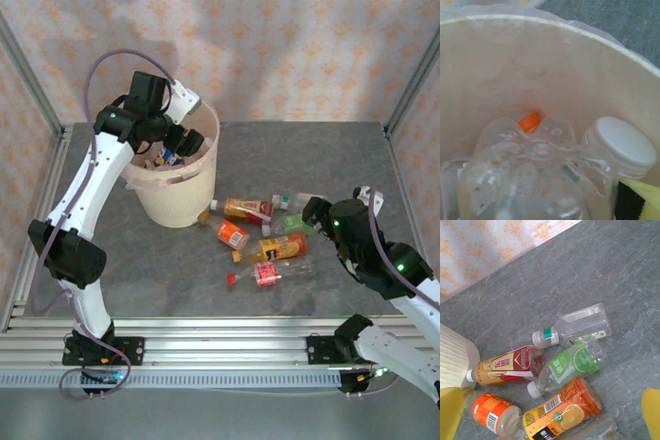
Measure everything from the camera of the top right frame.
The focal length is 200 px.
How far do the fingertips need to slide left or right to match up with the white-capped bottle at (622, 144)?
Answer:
Best guess: 5.2 cm right.
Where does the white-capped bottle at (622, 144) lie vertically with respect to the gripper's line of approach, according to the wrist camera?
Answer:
A correction of 1.1 cm up.
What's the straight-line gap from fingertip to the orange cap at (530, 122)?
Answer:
It's 12.9 cm.
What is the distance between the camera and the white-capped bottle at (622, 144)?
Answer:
It's about 10.7 cm away.
